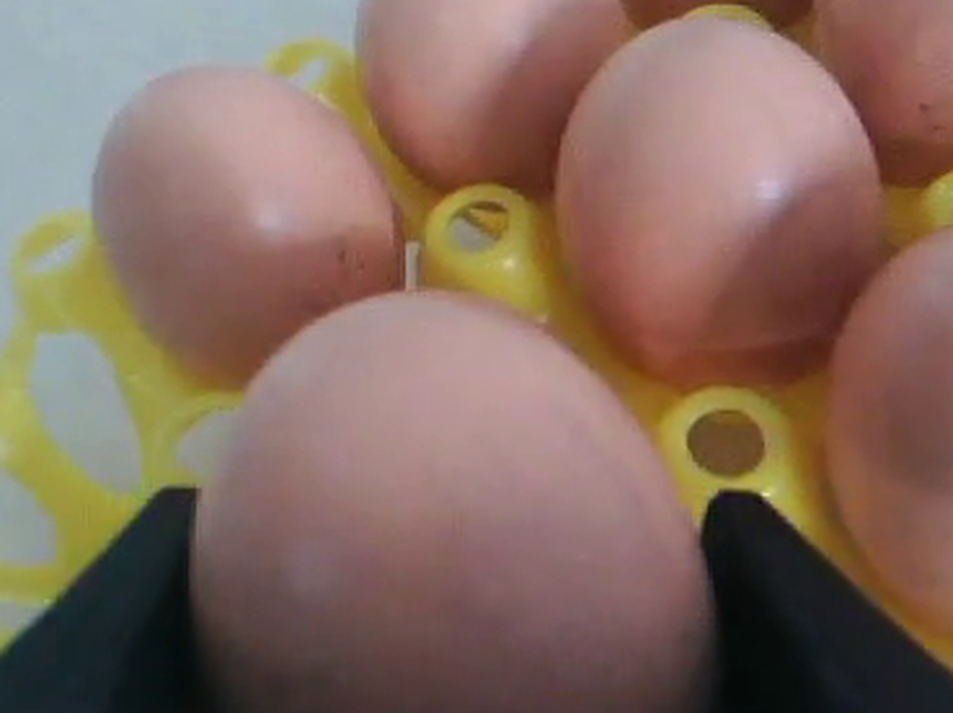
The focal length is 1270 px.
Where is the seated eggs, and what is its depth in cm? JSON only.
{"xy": [716, 182], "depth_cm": 15.1}
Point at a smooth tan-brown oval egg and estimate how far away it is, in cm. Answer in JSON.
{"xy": [450, 660], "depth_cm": 9.0}
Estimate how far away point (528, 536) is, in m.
0.094
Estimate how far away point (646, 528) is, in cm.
9.9
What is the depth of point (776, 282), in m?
0.155
